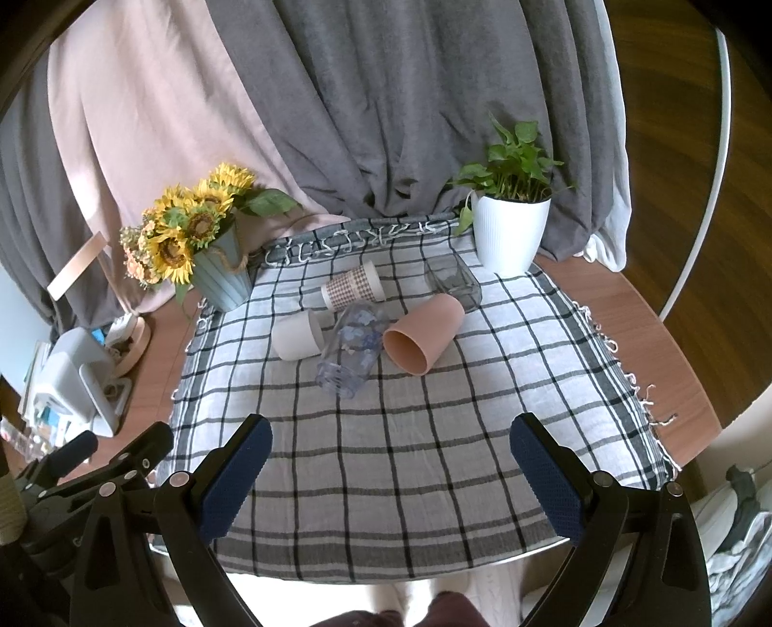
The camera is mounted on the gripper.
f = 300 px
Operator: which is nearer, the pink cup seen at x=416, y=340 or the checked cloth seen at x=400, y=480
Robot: checked cloth
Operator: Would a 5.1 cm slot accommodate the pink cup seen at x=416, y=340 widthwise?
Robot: no
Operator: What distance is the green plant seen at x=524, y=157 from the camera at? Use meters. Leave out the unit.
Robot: 0.340
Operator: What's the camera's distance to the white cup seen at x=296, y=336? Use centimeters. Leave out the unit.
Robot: 40.2
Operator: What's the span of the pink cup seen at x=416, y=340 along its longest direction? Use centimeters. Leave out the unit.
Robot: 11.9
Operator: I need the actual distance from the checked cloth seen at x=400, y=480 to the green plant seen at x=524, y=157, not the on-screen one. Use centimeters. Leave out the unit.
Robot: 45.3
